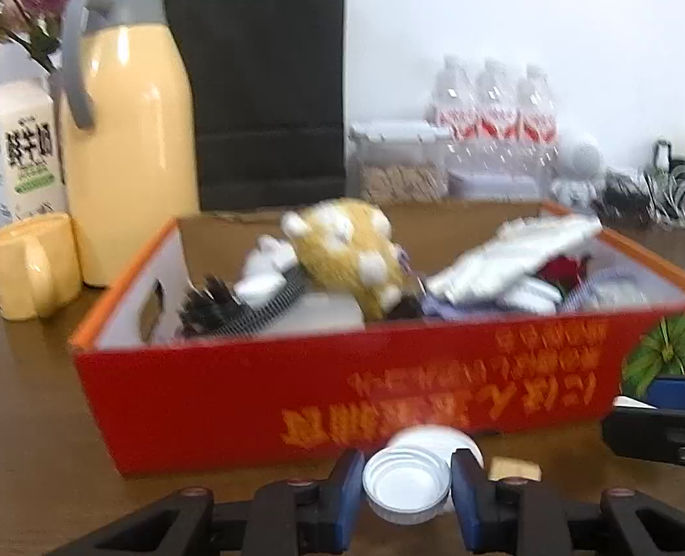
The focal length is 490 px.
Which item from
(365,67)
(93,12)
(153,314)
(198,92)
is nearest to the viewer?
(153,314)

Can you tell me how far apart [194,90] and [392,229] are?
0.310 metres

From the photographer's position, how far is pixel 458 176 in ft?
1.981

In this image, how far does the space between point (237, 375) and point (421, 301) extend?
131 mm

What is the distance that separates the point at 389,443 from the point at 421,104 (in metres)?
0.569

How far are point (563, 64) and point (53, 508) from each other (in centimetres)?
80.7

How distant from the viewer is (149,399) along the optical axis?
0.620ft

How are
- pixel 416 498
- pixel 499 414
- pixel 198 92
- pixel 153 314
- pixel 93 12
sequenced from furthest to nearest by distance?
pixel 198 92, pixel 93 12, pixel 153 314, pixel 499 414, pixel 416 498

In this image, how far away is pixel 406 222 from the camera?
0.412 metres

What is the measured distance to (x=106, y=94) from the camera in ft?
1.257

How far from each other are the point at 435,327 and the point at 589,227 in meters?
0.154

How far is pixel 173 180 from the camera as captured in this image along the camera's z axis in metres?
0.449

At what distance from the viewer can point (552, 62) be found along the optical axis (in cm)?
65.7

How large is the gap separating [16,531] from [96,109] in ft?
1.138

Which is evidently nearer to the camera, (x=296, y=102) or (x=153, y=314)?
(x=153, y=314)

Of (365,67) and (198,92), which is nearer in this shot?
(198,92)

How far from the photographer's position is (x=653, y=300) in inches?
10.41

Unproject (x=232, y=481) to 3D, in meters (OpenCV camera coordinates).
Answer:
(-0.052, 0.091, 0.205)

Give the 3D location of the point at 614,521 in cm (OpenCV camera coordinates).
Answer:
(5.1, 4.5, 7.3)

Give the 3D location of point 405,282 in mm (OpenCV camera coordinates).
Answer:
(42, 3, 323)

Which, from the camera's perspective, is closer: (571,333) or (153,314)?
(571,333)

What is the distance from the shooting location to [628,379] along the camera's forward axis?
0.219 meters

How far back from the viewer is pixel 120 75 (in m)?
0.386
